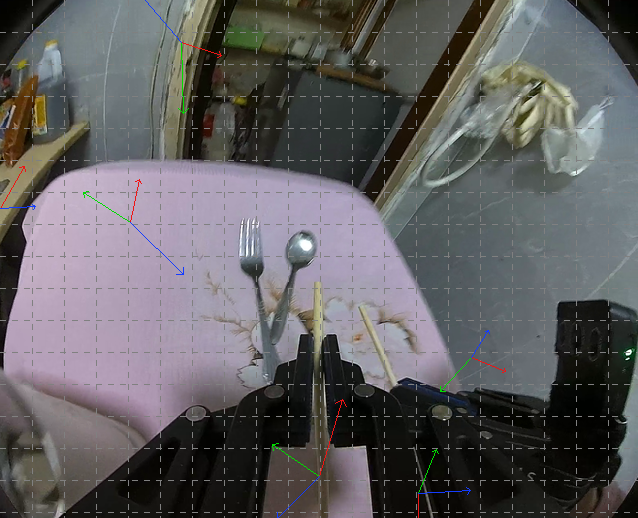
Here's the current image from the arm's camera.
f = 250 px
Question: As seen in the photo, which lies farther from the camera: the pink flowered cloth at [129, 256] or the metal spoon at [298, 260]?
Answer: The metal spoon.

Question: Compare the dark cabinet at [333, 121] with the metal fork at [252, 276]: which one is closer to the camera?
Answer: The metal fork.

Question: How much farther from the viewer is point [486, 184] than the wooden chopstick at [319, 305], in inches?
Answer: Approx. 18.6 inches.

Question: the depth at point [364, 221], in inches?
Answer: Approx. 14.5 inches.

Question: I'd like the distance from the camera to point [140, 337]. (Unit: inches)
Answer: Approx. 6.3 inches.

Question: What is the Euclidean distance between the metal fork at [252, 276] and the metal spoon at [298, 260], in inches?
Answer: Approx. 2.2 inches.

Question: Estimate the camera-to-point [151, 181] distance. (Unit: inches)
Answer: Approx. 9.9 inches.

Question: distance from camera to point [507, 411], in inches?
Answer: Approx. 4.5 inches.

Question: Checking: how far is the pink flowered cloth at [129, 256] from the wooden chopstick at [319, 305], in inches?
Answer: Approx. 7.8 inches.

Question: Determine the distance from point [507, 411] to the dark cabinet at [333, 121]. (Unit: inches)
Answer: Approx. 41.7 inches.

